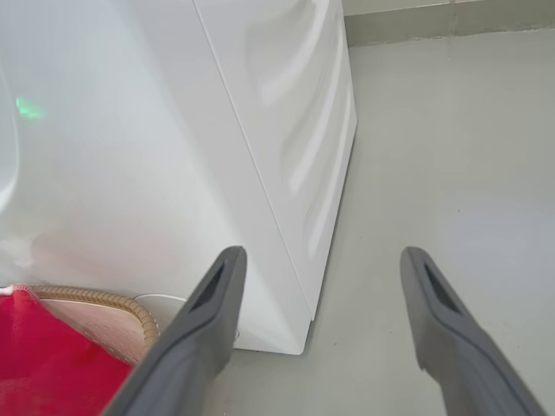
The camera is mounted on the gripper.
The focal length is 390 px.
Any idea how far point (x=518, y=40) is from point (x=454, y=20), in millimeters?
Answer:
My estimate is 135 millimeters.
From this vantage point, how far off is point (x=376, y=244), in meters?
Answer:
Around 0.487 meters.
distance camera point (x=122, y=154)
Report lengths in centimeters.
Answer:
22.2 centimeters, roughly.
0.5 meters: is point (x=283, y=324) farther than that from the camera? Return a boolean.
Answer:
false
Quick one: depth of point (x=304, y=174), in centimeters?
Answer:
The camera is 37.9 centimeters from point (x=304, y=174).
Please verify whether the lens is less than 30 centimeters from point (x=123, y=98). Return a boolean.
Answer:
true
